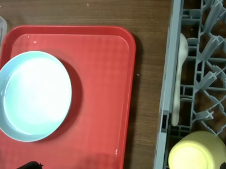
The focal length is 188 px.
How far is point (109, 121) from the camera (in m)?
0.358
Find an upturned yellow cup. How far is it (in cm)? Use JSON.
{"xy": [197, 160], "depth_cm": 22.7}
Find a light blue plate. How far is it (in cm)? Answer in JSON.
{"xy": [32, 94], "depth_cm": 39.2}
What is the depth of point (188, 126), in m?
0.316
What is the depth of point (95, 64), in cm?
37.6
